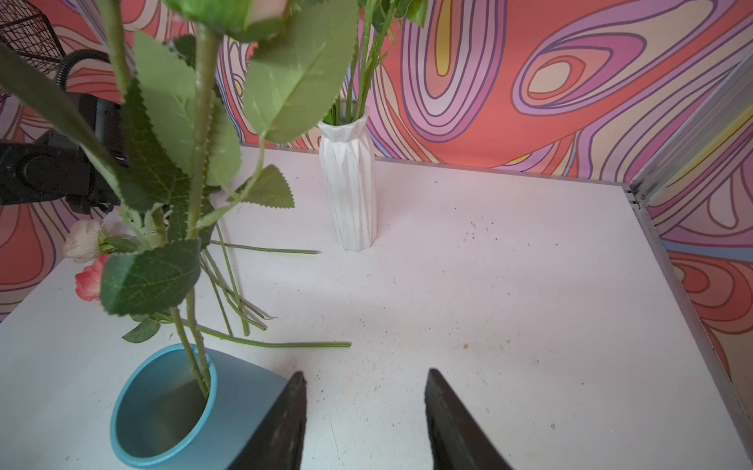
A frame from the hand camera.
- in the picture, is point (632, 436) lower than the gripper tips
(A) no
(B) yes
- B
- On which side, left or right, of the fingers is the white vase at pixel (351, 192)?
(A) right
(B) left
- B
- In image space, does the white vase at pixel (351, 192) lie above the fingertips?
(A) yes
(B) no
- A
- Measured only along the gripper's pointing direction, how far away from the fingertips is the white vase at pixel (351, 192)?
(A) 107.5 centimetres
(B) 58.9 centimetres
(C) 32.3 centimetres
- C
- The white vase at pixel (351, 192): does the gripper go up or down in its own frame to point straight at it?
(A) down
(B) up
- A
